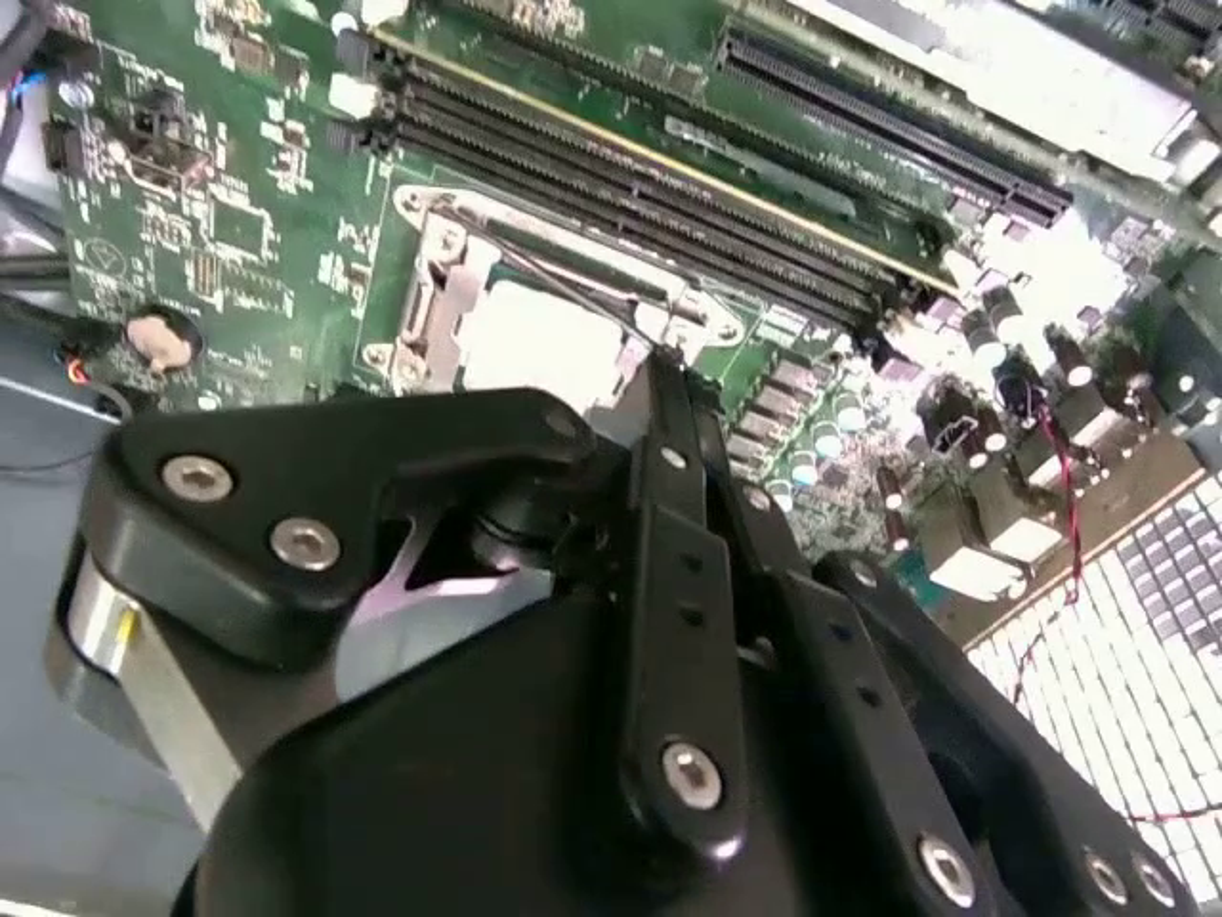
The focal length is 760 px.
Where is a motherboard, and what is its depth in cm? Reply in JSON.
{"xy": [860, 205], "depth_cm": 17.6}
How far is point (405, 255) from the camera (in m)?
0.213
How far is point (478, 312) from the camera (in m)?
0.215
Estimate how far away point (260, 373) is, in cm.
25.0
